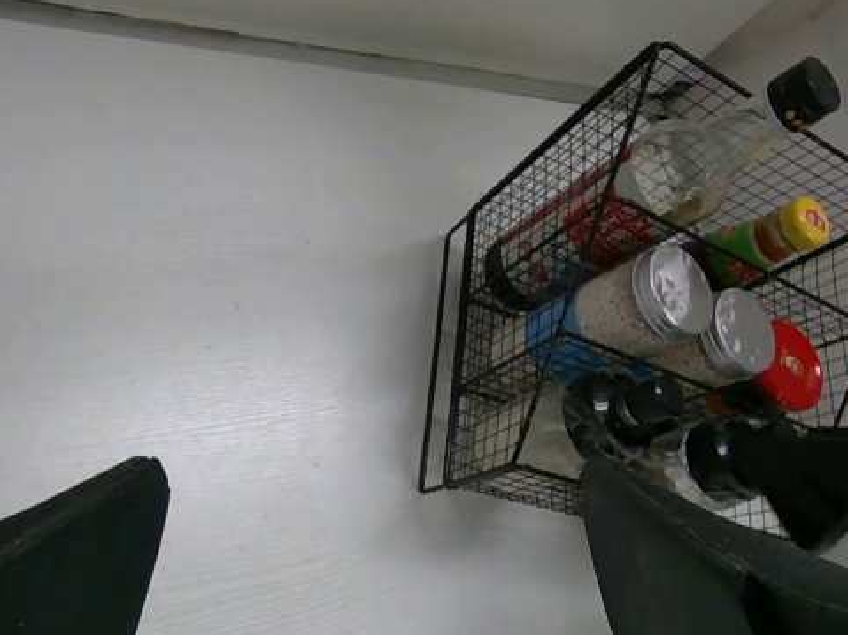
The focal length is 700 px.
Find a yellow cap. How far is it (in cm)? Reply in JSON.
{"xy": [806, 227], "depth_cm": 41.8}
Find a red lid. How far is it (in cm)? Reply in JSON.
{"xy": [790, 384], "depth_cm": 45.5}
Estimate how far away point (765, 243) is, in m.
0.437
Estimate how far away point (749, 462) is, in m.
0.361
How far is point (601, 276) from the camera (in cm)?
43.6
